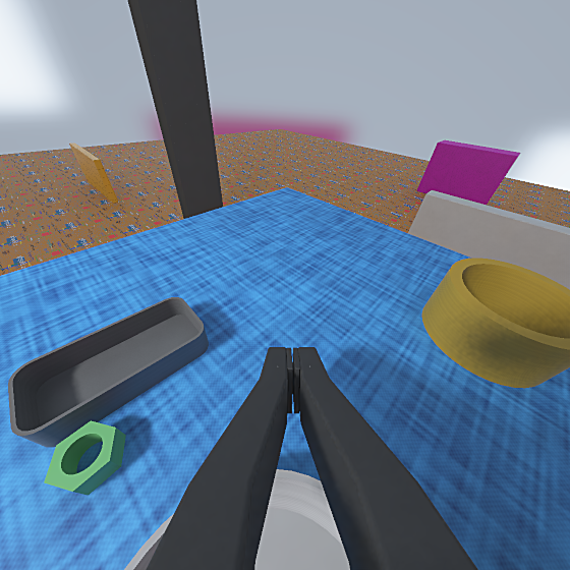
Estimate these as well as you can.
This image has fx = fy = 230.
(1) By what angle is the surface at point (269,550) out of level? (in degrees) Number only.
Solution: 0
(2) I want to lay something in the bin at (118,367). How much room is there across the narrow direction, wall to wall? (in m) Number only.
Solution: 0.046
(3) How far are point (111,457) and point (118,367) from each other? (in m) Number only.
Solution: 0.060
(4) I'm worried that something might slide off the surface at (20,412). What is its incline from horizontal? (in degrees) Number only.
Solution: 90
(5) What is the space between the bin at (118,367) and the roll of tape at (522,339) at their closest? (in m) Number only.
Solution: 0.183
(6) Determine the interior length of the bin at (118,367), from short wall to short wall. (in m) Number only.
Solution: 0.097
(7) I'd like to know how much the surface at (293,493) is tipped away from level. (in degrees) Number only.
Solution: 56
